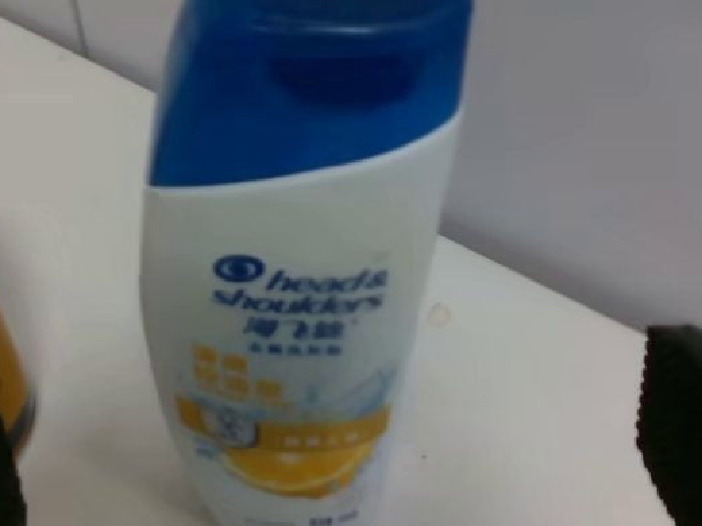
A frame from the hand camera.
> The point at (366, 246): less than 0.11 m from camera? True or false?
False.
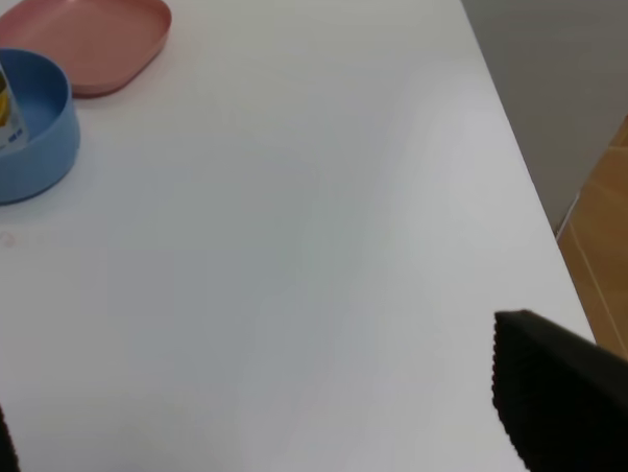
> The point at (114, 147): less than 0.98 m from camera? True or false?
True.
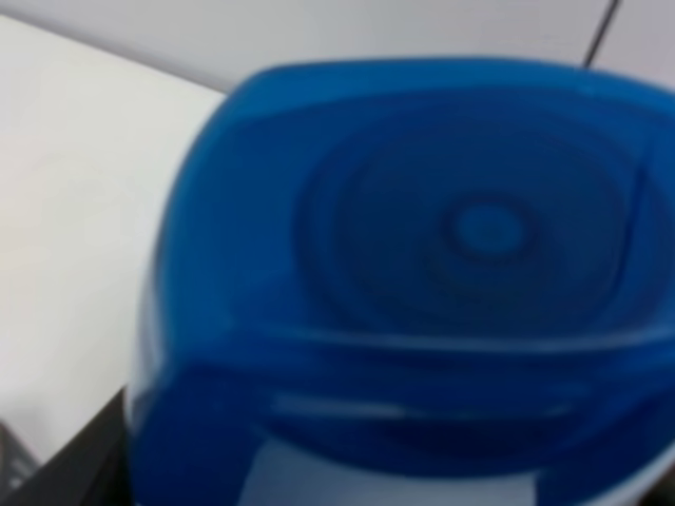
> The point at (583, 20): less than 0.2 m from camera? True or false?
False.
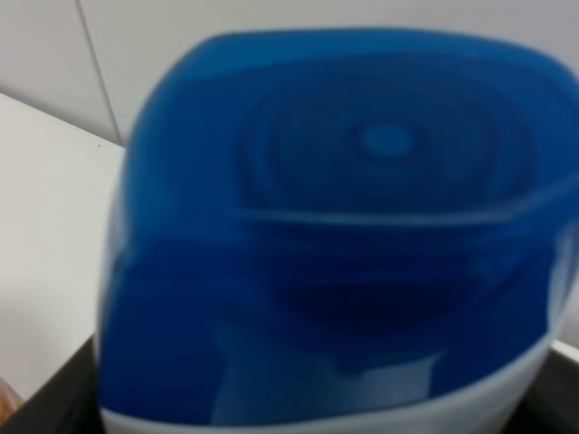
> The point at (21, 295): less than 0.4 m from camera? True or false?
True.
